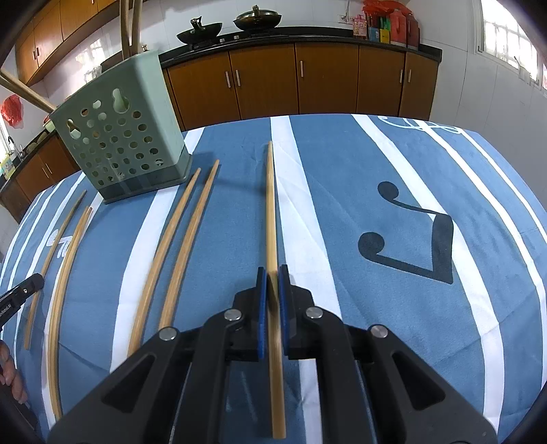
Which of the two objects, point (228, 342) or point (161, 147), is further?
point (161, 147)

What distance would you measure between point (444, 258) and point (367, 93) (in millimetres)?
1447

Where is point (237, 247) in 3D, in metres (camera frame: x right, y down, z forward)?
(-0.025, 0.018, 0.149)

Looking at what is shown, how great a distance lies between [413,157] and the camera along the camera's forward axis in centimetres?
20.9

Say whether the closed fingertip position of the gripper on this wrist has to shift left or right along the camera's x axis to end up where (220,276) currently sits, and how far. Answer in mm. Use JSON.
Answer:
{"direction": "left", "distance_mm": 36}

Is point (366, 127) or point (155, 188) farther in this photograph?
point (366, 127)

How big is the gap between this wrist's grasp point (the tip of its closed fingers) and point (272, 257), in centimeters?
1.6

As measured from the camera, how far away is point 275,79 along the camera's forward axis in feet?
3.404

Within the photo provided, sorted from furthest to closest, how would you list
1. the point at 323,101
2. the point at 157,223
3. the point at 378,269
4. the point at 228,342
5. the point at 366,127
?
the point at 323,101 → the point at 366,127 → the point at 157,223 → the point at 378,269 → the point at 228,342

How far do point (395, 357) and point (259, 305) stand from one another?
0.058 metres

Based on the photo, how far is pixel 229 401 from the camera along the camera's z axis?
0.269 ft

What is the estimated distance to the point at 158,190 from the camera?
0.676ft

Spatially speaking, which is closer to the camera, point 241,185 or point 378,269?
point 378,269

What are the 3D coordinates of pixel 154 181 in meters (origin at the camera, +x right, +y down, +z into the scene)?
(-0.129, -0.045, 0.201)

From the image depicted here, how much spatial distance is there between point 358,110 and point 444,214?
1.408 m

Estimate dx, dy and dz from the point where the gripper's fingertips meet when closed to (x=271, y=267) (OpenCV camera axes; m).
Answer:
(-0.001, -0.008, 0.004)

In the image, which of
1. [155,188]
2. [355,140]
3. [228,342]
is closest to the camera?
[228,342]

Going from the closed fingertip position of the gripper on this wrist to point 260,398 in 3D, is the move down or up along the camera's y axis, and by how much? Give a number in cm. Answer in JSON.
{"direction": "down", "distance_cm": 5.7}

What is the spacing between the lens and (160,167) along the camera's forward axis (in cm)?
18.9

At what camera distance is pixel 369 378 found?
0.050 metres

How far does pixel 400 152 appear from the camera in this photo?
21.6 centimetres

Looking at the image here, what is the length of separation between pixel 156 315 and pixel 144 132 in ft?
0.512

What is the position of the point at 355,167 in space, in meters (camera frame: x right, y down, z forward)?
(0.086, -0.057, 0.199)

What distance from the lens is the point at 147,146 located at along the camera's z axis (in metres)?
0.167

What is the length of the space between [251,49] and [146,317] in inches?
50.67

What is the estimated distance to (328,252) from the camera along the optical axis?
13.9cm

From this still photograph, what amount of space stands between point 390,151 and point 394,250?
0.148 metres
